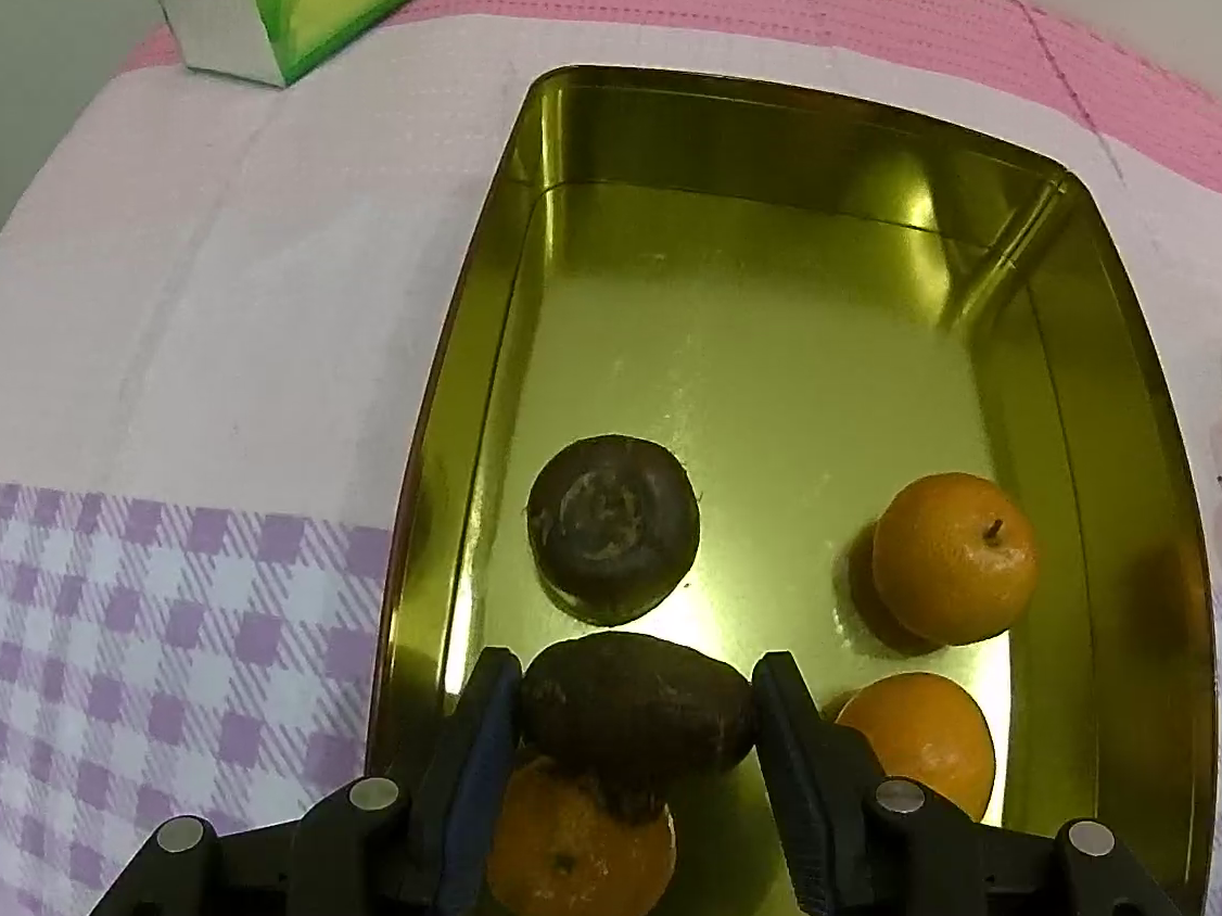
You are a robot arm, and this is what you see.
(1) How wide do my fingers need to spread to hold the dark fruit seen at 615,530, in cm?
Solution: 3.7 centimeters
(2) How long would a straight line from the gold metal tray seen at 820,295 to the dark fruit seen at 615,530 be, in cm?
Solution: 10.6 centimeters
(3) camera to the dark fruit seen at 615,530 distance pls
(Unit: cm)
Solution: 13.9 centimeters
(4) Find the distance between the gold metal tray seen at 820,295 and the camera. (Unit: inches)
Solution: 7.6 inches
